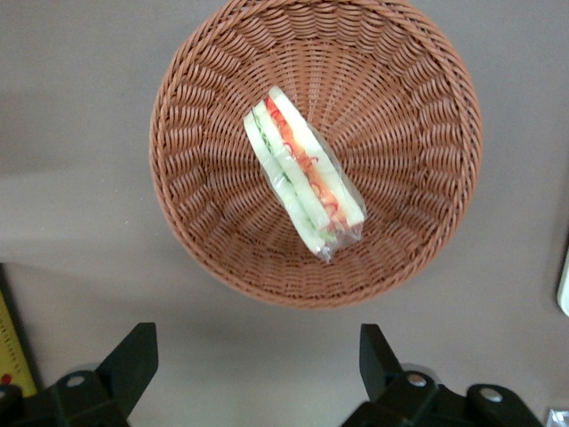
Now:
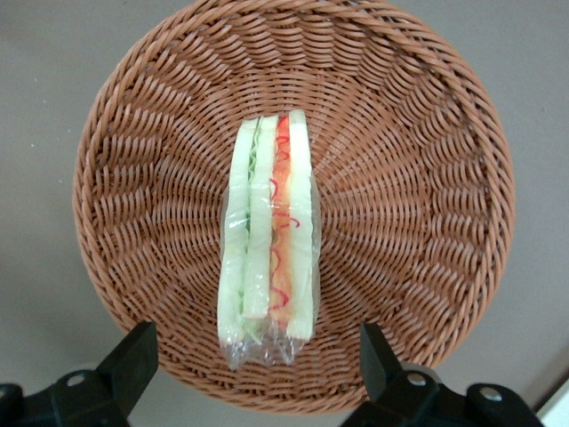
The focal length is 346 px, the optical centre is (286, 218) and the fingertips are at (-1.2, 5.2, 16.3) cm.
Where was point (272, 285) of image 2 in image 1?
[323, 203]
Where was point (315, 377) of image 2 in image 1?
[378, 264]
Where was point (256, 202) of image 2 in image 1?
[284, 162]
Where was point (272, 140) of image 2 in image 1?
[269, 118]
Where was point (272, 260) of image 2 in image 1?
[314, 189]
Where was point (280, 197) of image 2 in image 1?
[296, 149]
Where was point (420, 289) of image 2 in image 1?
[421, 193]
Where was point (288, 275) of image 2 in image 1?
[328, 191]
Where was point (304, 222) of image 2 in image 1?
[320, 155]
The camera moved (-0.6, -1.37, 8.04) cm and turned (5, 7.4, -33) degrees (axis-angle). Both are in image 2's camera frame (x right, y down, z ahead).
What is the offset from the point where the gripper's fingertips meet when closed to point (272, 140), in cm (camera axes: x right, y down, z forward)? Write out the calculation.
Match in image 1: (269, 118)
Lens distortion: small
Without the rotation = (269, 118) rotated by (-5, -7.4, 33) degrees = (275, 142)
Shift in x = 275 - 272 = 3 px, too small to triangulate
Estimated depth: about 20.5 cm
Right of the camera = (x - centre x) * depth / focal length = (272 - 286) * 20.5 / 346 = -0.8 cm
Down from the camera = (y - centre y) * depth / focal length = (140 - 218) * 20.5 / 346 = -4.6 cm
From the fingertips = (right, down, depth) - fingertips = (-0.8, -4.6, 20.5) - (-1.2, 5.2, 16.3) = (0.4, -9.8, 4.2) cm
If I closed now, would that point be between the fingertips? no
